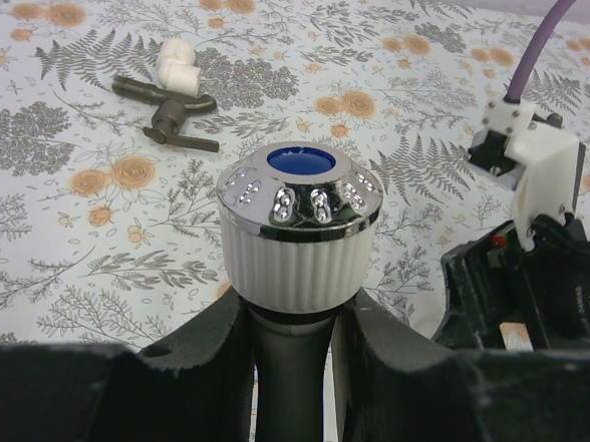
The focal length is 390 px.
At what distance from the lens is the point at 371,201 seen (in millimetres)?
89

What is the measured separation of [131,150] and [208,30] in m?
0.207

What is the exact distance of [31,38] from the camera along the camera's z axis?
44.1 cm

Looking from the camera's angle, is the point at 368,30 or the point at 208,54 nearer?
the point at 208,54

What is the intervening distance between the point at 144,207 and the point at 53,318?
11.9 cm

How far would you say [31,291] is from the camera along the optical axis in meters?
0.320

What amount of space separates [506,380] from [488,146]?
8.31 inches

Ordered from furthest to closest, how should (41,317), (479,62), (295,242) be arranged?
(479,62)
(41,317)
(295,242)

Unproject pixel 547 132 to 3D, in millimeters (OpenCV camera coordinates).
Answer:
(139, -49, 212)

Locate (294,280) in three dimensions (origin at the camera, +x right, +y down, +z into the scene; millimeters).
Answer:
(0, 13, 88)

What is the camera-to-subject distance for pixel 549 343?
0.696ft

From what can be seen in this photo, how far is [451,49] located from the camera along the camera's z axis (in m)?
0.588

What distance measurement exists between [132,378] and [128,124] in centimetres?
42.0

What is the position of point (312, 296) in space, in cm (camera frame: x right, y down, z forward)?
(0.4, 1.8, 9.1)

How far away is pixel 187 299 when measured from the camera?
34.1cm

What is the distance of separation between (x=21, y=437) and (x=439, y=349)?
0.075 metres

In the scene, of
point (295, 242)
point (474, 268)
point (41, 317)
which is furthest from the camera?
point (41, 317)

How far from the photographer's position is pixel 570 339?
0.213 meters

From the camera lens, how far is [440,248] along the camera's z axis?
0.418 m

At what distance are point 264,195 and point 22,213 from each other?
351 millimetres

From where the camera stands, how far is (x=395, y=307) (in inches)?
14.79

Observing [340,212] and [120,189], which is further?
[120,189]

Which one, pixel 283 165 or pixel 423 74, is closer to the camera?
pixel 283 165
